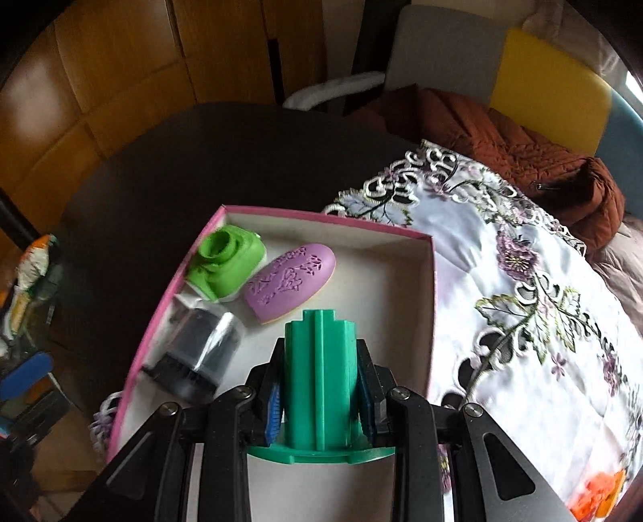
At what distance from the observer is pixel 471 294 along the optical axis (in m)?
0.19

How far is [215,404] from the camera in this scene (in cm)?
7.0

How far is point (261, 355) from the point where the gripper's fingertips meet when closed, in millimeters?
59

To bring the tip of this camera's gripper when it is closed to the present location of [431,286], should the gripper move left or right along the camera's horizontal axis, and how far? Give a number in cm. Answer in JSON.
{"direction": "right", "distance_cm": 7.5}

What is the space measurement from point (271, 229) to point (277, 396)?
0.16 metres

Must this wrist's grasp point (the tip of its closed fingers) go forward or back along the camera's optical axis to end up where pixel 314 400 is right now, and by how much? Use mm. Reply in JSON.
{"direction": "back", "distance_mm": 47}

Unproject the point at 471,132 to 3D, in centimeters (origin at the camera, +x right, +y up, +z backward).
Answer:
(33.7, 33.0, -39.8)

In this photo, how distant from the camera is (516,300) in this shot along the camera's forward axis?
17.8 centimetres

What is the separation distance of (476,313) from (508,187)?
0.680ft

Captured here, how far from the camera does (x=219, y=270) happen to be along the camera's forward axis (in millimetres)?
167

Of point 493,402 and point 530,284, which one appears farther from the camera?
point 530,284

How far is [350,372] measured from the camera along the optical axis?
0.287ft

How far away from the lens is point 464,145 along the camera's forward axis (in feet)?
1.27

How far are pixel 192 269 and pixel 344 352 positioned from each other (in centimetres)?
14.0

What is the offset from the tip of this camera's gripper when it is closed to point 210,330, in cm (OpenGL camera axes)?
(-6.7, 0.7, -0.9)

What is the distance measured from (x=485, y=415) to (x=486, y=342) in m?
0.13

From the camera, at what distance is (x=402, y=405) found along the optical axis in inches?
2.84

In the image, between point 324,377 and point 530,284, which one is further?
point 530,284

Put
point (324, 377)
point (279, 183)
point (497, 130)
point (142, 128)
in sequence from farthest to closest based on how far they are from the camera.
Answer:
point (142, 128)
point (497, 130)
point (279, 183)
point (324, 377)

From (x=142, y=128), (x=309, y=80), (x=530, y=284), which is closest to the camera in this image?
(x=530, y=284)

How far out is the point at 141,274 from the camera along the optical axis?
216 mm

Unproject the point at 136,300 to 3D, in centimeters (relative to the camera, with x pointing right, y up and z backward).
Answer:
(-18.6, -2.0, -20.0)

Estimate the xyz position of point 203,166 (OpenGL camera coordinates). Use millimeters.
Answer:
(-173, 171, -311)

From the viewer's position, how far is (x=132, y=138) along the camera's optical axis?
1.766ft

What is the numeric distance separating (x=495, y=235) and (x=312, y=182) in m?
0.22

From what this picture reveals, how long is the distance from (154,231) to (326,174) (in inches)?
8.65

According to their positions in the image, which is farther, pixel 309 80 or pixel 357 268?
pixel 309 80
